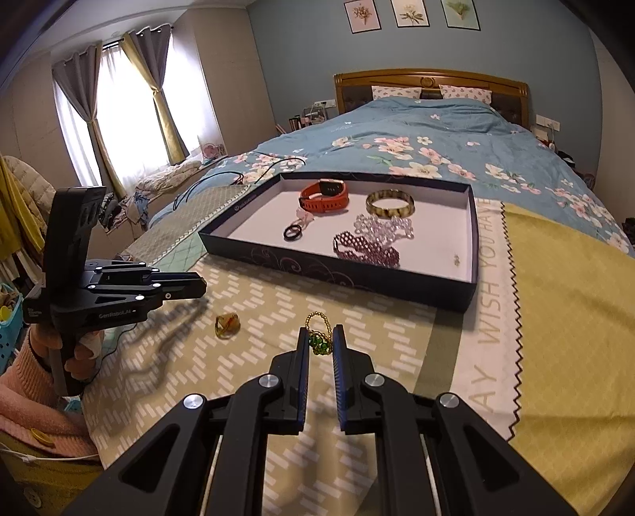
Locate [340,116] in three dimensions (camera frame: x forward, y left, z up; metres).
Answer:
(1.514, -0.161, 1.163)

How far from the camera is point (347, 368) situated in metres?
0.088

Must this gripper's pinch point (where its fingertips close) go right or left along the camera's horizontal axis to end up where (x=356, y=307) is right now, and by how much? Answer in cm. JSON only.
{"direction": "right", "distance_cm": 2.8}

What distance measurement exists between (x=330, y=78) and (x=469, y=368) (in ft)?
8.941

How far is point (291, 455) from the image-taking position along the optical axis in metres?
0.114

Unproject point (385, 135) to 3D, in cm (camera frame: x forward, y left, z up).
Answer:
(76.6, -24.3, 51.1)

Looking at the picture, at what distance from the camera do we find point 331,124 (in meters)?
1.388

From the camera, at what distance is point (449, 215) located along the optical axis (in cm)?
26.0

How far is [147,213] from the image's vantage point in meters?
1.685

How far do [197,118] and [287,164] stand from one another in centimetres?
211.2

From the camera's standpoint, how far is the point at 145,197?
5.488ft

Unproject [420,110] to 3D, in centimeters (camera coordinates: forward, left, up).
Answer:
(136.1, -73.8, 119.7)

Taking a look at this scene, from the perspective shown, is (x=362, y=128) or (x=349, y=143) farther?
(x=362, y=128)

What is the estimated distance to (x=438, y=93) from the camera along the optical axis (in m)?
1.402

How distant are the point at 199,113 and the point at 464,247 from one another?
2.858 m

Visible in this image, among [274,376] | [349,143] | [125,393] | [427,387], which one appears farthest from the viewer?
[349,143]

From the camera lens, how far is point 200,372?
0.166 metres

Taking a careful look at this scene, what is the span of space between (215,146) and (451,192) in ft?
8.707

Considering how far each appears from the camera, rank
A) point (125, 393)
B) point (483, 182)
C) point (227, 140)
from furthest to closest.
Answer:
point (227, 140), point (483, 182), point (125, 393)

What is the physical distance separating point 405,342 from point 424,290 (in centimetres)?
4.1

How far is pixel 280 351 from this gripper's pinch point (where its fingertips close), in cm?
5.5

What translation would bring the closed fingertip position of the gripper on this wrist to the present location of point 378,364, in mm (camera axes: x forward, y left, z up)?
(21, -38, -23)

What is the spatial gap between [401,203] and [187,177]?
2.255 metres

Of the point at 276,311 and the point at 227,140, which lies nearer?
the point at 276,311

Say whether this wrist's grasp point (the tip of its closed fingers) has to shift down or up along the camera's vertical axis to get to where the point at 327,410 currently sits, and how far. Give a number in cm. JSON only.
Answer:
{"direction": "down", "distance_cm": 4.6}

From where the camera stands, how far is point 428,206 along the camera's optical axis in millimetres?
281
